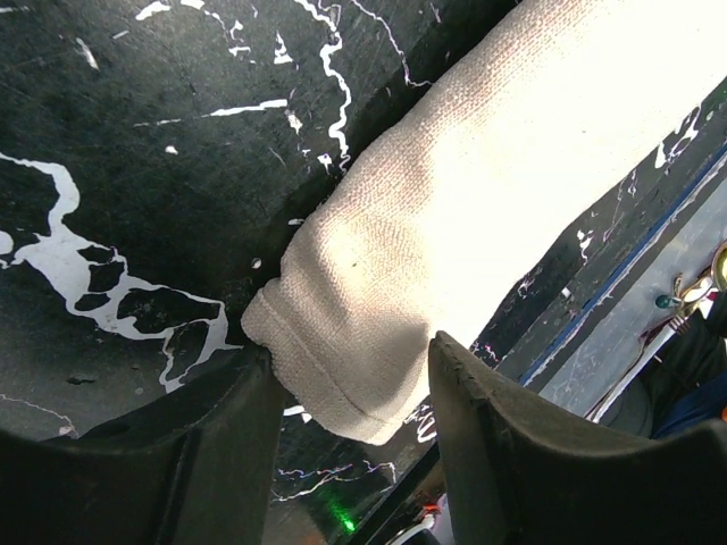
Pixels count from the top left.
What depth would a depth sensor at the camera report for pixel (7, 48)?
Approx. 2.8 in.
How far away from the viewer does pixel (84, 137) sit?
Approx. 3.4 in.
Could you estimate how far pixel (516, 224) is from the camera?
Approx. 5.6 in.
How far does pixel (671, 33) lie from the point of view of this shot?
Approx. 4.9 in.
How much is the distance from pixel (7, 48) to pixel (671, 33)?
Approx. 5.7 in.
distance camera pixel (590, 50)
Approx. 4.6 in.
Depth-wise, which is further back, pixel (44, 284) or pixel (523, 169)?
Pixel (523, 169).
